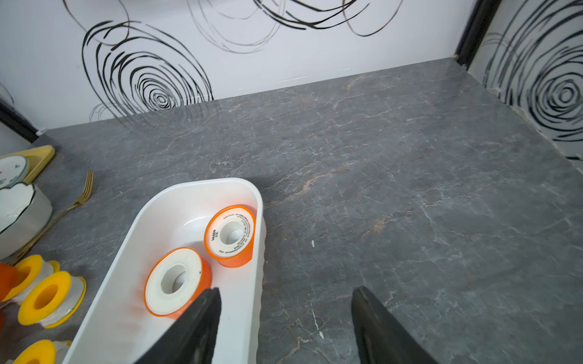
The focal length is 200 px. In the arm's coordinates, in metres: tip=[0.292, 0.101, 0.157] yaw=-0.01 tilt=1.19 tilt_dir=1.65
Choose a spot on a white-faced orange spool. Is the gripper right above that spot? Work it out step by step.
White-faced orange spool: at (171, 293)
Spot straight below the gripper: (318, 336)
Offset right in the picture ≈ -0.156 m
Offset up in the picture ≈ 0.034 m
Picture right, in the arm's axes = (cos(yaw), sin(yaw)) = (cos(-0.01), sin(-0.01)) = (1.000, -0.010)
Picture up, in the arm's axes = (-sin(yaw), cos(yaw)) = (0.010, 1.000)
Move = offset right * picture right + offset up * picture up = -0.156 * (1.000, -0.010) + 0.034 * (0.010, 1.000) = (-0.156, 0.036) m
Target = tip + move = (0.292, 0.101) + (-0.156, 0.036) = (0.136, 0.137) m
Length of the move = sqrt((-0.156)^2 + 0.036^2) = 0.160 m
Lined up (within 0.02 m)? 0.160 >= 0.02, so no
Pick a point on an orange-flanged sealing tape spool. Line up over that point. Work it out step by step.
Orange-flanged sealing tape spool: at (229, 233)
Spot straight below the gripper: (318, 336)
Offset right in the picture ≈ -0.105 m
Offset up in the picture ≈ 0.104 m
Picture right, in the arm's axes = (cos(yaw), sin(yaw)) = (cos(-0.01), sin(-0.01)) = (1.000, -0.010)
Picture up, in the arm's axes = (-sin(yaw), cos(yaw)) = (0.010, 1.000)
Move = offset right * picture right + offset up * picture up = -0.105 * (1.000, -0.010) + 0.104 * (0.010, 1.000) = (-0.104, 0.105) m
Target = tip + move = (0.292, 0.101) + (-0.104, 0.105) = (0.188, 0.206) m
Length of the move = sqrt((-0.104)^2 + 0.105^2) = 0.148 m
Lined up before moving (within 0.02 m)? 0.148 >= 0.02, so no
